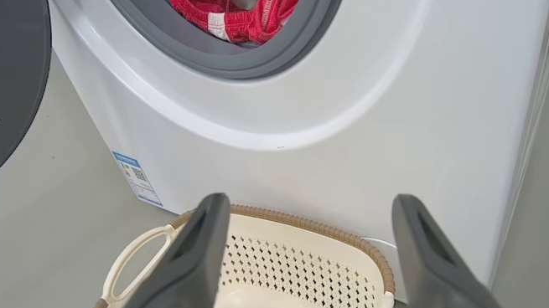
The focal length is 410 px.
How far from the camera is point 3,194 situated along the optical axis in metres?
0.899

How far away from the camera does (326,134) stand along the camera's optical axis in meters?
0.391

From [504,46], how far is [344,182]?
0.677 ft

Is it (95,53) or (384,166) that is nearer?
(384,166)

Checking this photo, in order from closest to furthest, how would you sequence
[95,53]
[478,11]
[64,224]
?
1. [478,11]
2. [95,53]
3. [64,224]

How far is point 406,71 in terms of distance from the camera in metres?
0.299

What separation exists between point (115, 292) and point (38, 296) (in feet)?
0.859

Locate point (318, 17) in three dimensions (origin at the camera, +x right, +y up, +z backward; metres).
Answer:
(0.036, 0.112, -0.333)

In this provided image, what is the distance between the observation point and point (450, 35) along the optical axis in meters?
0.264

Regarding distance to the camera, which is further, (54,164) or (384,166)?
(54,164)

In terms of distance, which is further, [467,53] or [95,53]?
[95,53]

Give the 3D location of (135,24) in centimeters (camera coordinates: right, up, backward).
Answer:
(-16.1, 14.9, -47.6)

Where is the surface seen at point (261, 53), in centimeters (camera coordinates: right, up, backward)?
(-1.3, 9.7, -39.3)

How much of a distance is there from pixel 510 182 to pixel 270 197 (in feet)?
0.907

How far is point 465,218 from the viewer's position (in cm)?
35.7

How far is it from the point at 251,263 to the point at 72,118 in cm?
76.9

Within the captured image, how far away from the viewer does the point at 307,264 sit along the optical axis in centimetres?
50.6

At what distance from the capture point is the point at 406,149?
0.346m

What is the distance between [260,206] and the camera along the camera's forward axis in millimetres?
537

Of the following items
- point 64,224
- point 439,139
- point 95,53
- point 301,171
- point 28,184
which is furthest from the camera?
point 28,184

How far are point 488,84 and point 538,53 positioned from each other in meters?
0.037

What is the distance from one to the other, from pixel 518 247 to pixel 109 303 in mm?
505

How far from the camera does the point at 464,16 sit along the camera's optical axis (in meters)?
0.251
